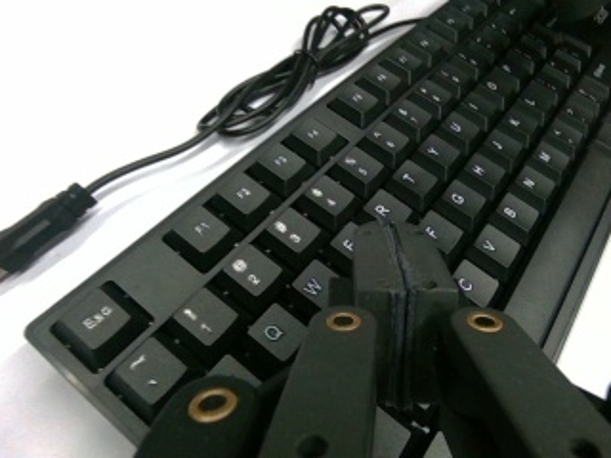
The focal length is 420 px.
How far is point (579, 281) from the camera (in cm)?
14.9
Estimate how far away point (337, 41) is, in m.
0.222
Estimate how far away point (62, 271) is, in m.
0.140
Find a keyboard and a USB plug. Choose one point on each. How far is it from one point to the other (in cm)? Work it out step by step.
Keyboard: at (474, 140), depth ≈ 17.6 cm
USB plug: at (16, 247), depth ≈ 13.3 cm
Gap across the image ≈ 16.6 cm
Depth gap = 17.6 - 13.3 = 4.3 cm
Total distance = √(gap across the image² + depth gap²) = √(16.6² + 4.3²) = 17.1 cm
